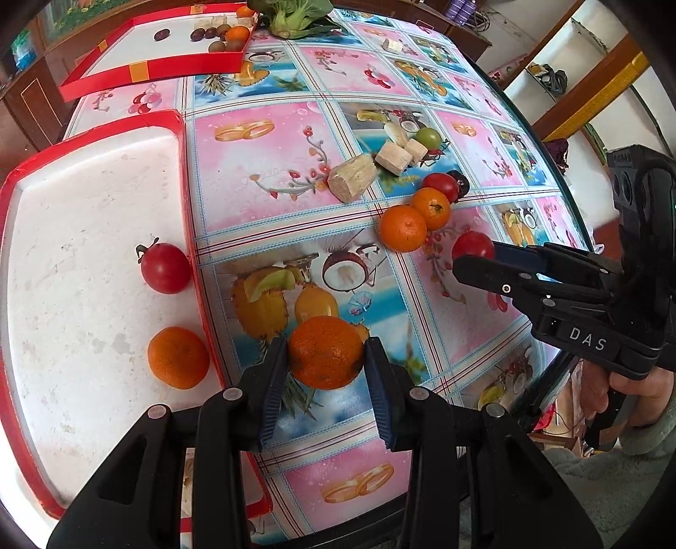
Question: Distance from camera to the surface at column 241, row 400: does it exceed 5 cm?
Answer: yes

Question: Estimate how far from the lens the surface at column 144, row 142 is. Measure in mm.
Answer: Somewhere near 165 mm.

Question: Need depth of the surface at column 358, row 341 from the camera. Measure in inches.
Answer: Roughly 4.4 in from the viewpoint.

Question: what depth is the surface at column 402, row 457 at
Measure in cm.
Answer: Estimated at 15.1 cm.

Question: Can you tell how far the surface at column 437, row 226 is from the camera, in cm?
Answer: Roughly 19.1 cm.

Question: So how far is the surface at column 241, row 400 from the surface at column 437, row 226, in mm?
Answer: About 183 mm.

